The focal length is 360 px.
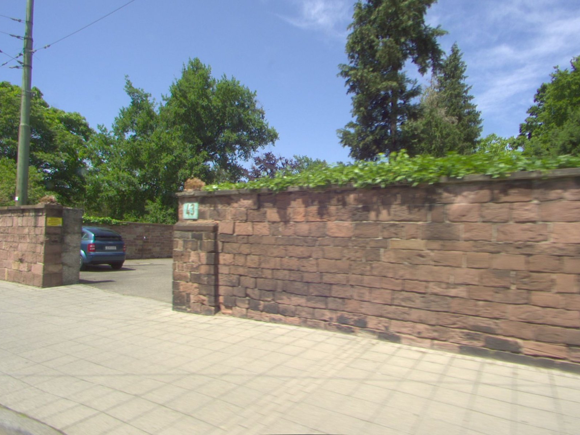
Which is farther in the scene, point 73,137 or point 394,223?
point 73,137

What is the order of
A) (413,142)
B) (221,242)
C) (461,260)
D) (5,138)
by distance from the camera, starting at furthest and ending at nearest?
(5,138), (413,142), (221,242), (461,260)

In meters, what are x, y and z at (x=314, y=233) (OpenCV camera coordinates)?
(0.36, 0.23, 5.12)

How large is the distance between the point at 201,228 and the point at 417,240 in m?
3.60

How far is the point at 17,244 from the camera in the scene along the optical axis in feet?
31.7

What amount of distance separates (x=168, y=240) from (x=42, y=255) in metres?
12.1

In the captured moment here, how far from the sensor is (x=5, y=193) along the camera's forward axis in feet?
47.0

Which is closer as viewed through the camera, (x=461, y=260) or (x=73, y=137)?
(x=461, y=260)

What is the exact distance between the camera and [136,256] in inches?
757

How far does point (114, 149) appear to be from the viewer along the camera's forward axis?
112 feet

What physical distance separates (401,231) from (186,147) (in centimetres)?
3372

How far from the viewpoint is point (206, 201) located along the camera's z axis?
20.7ft

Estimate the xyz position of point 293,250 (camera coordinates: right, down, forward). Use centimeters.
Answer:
(5, 47, 533)

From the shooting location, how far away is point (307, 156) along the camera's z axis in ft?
214

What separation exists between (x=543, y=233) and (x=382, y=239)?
68.0 inches

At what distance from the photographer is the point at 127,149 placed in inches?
1216

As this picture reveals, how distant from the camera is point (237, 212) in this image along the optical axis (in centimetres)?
588

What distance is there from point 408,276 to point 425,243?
1.43ft

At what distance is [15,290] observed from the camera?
834 centimetres

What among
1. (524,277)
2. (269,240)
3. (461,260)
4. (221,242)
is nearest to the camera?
(524,277)

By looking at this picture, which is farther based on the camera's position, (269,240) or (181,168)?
(181,168)

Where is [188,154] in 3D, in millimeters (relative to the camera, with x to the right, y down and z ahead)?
(-8217, -4916, 29330)

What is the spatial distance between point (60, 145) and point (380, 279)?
32707 millimetres
